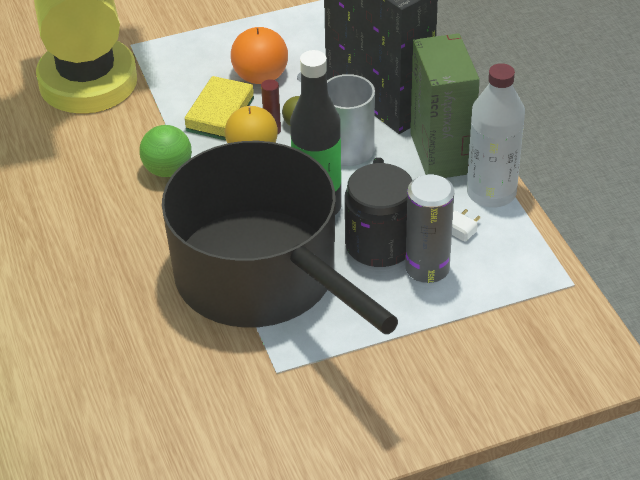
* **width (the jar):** 0.07 m
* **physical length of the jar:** 0.12 m
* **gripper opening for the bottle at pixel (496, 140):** 0.06 m
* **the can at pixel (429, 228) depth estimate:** 1.64 m
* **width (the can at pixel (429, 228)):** 0.05 m
